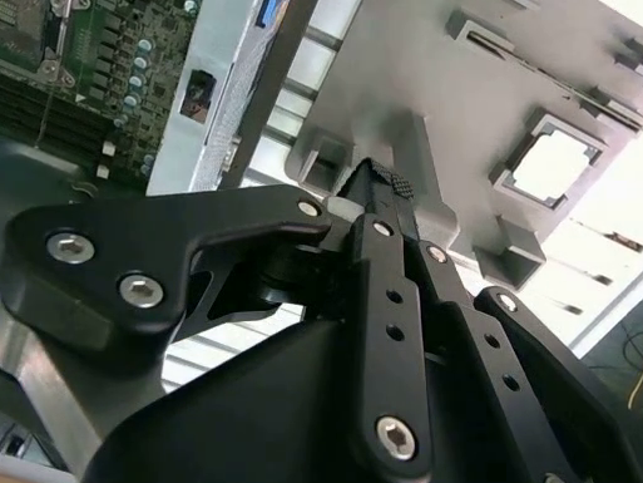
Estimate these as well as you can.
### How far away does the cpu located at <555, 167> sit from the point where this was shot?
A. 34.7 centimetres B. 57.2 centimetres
A.

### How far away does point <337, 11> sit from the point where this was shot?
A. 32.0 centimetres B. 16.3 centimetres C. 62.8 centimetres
A.

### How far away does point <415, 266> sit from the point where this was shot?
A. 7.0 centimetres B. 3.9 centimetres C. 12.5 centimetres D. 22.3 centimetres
C.

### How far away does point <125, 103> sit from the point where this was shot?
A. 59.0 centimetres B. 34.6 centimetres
B.

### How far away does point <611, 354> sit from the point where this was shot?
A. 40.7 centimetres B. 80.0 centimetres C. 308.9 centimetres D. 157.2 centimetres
D.

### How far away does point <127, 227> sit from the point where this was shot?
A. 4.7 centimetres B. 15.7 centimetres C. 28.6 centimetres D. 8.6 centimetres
D.

